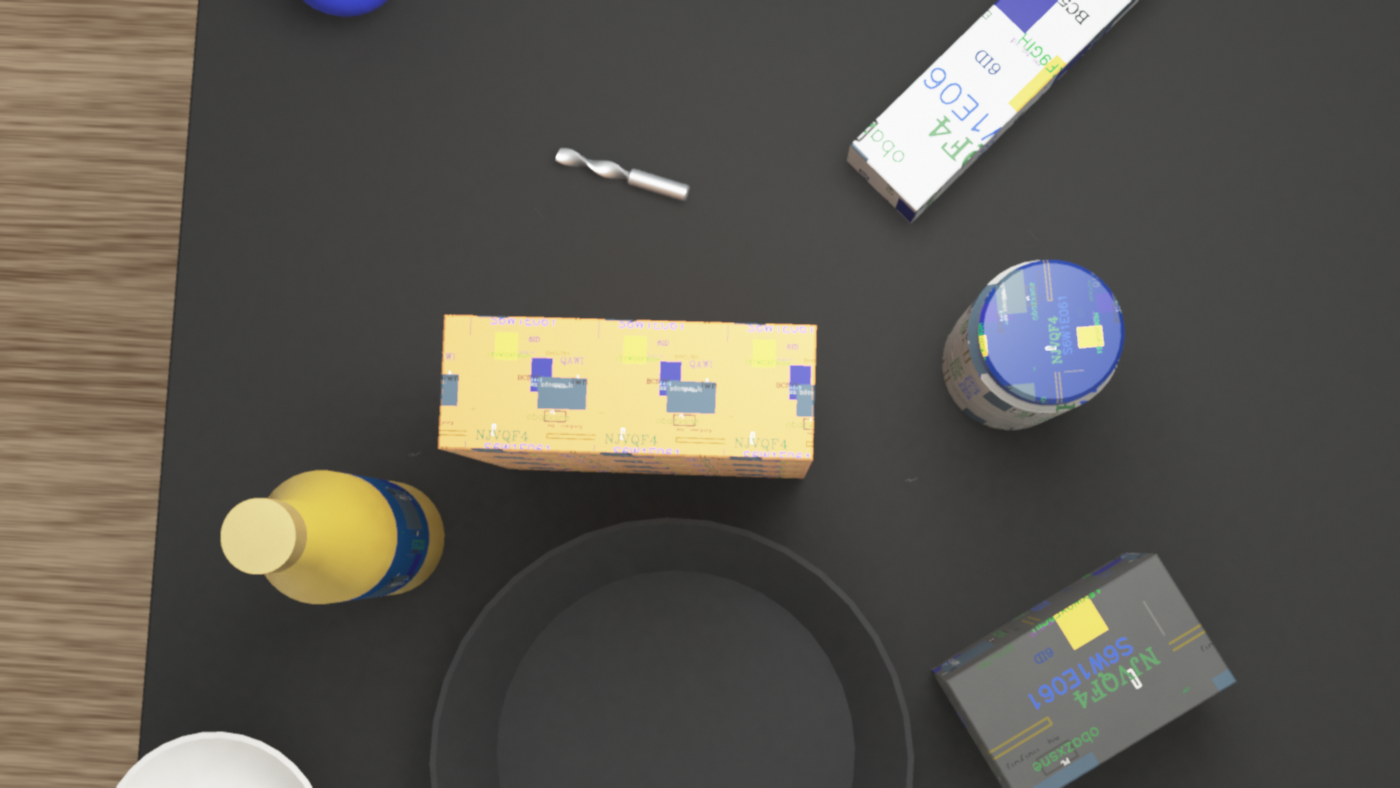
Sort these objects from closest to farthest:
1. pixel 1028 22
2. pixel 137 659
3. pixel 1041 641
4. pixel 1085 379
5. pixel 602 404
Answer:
pixel 602 404 → pixel 1085 379 → pixel 1041 641 → pixel 1028 22 → pixel 137 659

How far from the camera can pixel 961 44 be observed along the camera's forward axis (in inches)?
34.64

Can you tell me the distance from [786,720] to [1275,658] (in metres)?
0.254

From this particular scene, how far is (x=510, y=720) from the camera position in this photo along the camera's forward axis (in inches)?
35.14

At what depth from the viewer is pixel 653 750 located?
0.888 metres

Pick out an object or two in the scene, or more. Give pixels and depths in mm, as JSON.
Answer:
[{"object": "bottle", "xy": [336, 537], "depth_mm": 733}]

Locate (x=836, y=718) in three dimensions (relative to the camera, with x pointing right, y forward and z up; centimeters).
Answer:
(7.1, 88.6, -16.8)

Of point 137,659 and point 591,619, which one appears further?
point 137,659

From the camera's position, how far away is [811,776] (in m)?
0.884

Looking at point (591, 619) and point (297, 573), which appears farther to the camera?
point (591, 619)

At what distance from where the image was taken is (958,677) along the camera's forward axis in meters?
0.810

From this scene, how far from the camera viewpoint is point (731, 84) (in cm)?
92.1

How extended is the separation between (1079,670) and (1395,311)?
0.268 metres

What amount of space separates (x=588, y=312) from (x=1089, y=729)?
0.333 meters

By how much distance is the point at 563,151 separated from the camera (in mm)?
916

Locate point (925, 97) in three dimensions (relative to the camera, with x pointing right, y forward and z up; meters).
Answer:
(0.116, 0.878, 0.152)

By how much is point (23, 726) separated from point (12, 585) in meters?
0.131

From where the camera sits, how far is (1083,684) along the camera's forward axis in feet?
2.649
